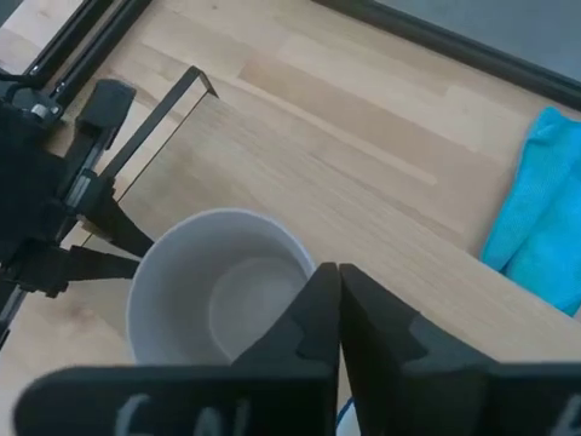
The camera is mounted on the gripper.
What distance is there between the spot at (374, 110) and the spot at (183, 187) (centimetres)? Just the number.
26
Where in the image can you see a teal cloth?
(574, 230)
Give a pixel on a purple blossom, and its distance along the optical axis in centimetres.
No purple blossom visible.
